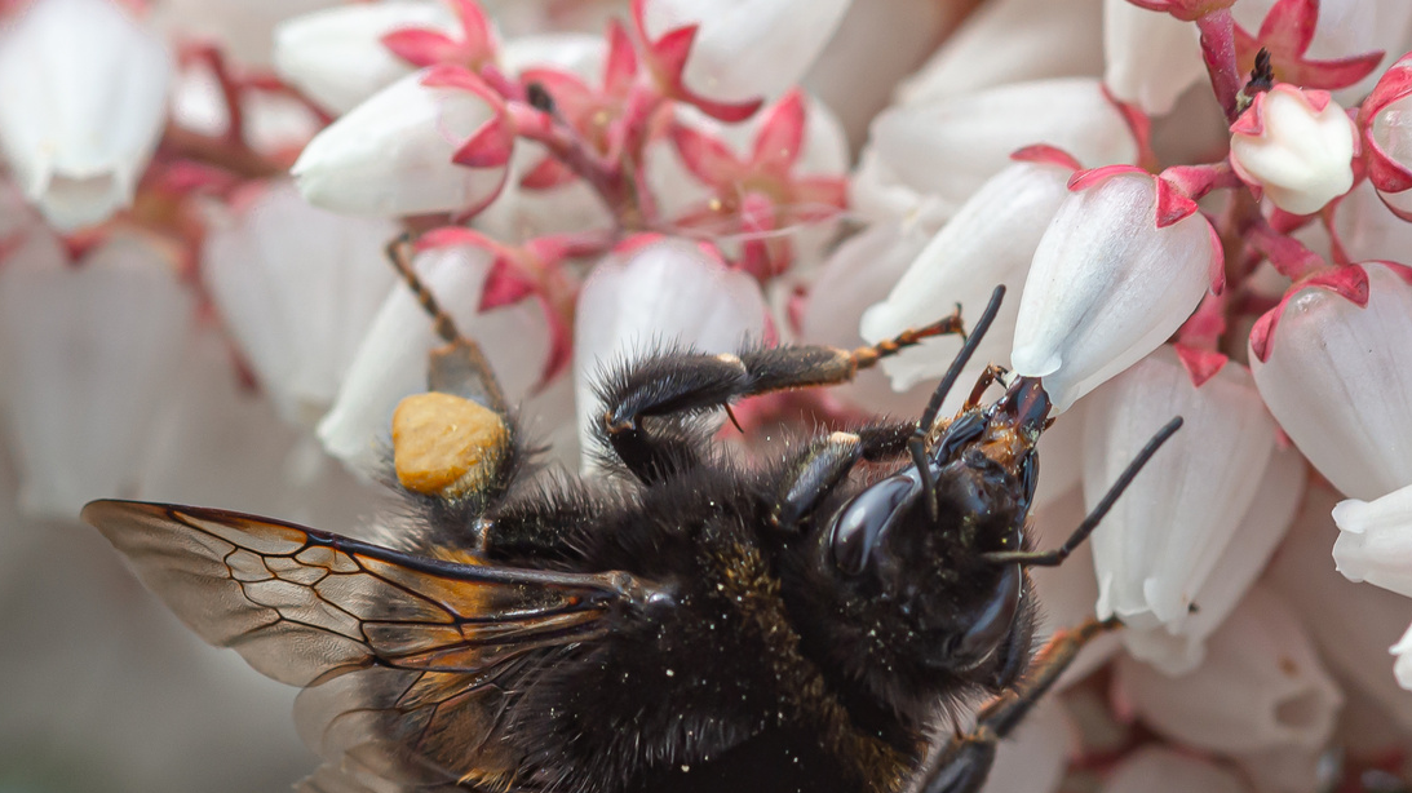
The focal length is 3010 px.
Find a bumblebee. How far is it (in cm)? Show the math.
Location: (640, 647)
Edge pixels: (209, 639), (1171, 429)
Size in the image = √((1171 − 209)² + (639 − 429)²) = 985 px
Real size ≈ 2.1 cm
Depth = focal length × real size / size in the image = 3010 × 2.1 / 985 = 6.4 cm
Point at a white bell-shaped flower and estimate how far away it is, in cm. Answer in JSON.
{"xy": [87, 364], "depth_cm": 8.1}
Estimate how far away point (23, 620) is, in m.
0.10
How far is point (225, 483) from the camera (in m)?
0.09
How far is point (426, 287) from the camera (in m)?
0.07
